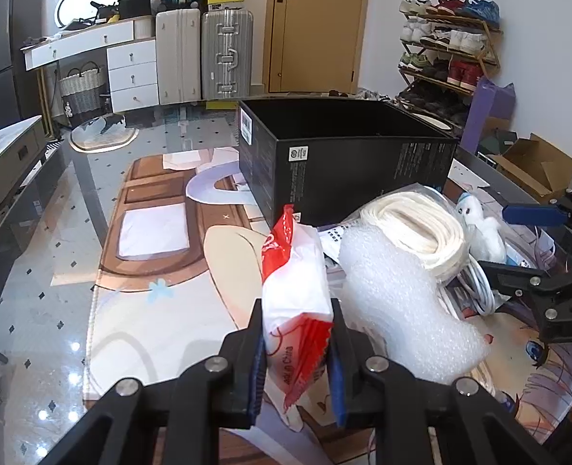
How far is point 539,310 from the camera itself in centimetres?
11.1

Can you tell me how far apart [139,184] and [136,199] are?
29mm

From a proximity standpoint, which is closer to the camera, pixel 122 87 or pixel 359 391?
pixel 359 391

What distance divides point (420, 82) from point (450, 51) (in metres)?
0.479

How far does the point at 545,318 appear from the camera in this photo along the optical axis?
10.5 cm

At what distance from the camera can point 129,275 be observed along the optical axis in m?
0.179

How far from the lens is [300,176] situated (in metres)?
0.197

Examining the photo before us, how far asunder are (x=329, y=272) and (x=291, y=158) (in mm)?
79

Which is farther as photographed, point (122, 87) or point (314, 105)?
point (122, 87)

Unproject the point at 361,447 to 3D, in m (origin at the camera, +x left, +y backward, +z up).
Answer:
(-0.033, -0.106, -0.098)

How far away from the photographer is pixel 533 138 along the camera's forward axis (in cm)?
109.1

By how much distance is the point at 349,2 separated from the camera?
2.034 metres

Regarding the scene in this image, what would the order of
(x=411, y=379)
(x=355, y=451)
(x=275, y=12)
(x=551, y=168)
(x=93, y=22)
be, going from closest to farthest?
(x=411, y=379), (x=355, y=451), (x=551, y=168), (x=93, y=22), (x=275, y=12)

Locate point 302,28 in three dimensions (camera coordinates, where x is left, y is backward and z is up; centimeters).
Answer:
(-12.3, -211.7, 175.0)

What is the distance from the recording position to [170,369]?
0.133 meters

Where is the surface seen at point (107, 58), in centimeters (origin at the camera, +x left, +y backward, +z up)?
(118.5, -143.6, 113.2)

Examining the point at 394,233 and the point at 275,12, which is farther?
the point at 275,12

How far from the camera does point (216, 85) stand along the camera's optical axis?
5.922ft

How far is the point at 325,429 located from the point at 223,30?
2060mm

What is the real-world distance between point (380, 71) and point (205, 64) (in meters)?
1.506

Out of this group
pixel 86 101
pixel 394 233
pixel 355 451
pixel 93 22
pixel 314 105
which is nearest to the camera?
pixel 355 451

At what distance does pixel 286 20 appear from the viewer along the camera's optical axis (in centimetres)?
203.4

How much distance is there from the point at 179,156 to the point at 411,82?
1985 millimetres
